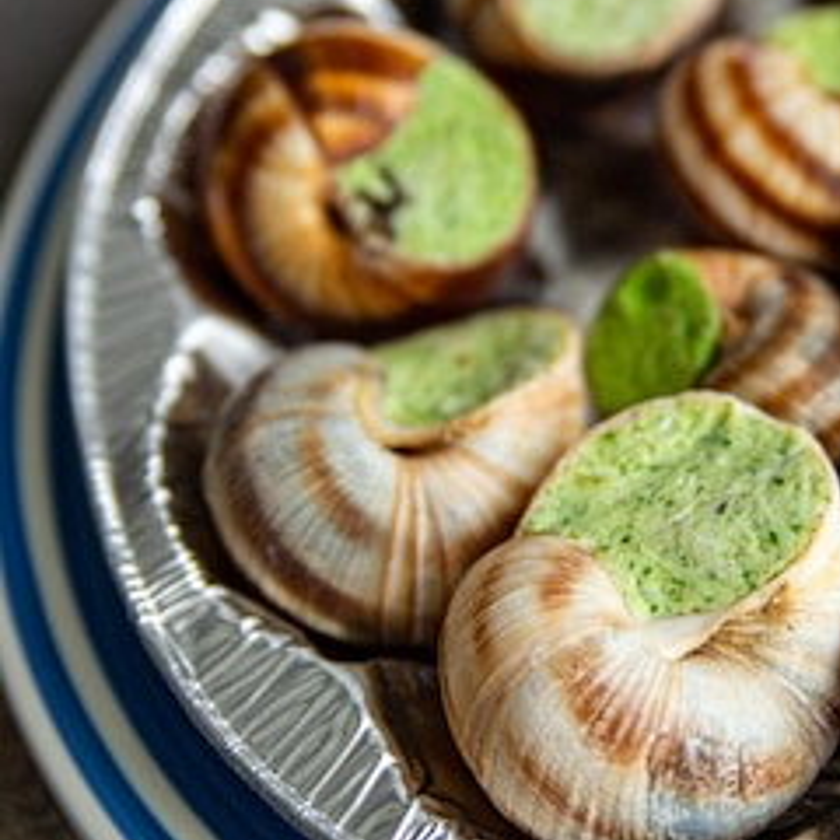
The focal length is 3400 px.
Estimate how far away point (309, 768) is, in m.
0.261
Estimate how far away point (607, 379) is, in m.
0.288
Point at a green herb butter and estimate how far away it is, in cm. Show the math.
Position in the image: (687, 502)
Edges: (526, 516), (831, 488)
Size in pixels = sqrt((831 - 526)^2 + (516 - 488)^2) = 306 px
Real size ≈ 2.4 cm
Depth = focal length * real size / size in pixels = 3400 * 2.4 / 306 = 26.7 cm
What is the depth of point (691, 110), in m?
0.295
